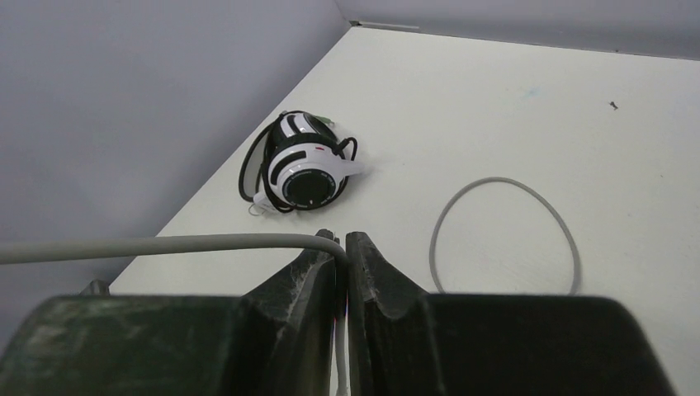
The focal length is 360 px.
Query: what depth is the table seen at (505, 183) at
Measure in inches. Roughly is fine. Digits only.
Result: 15
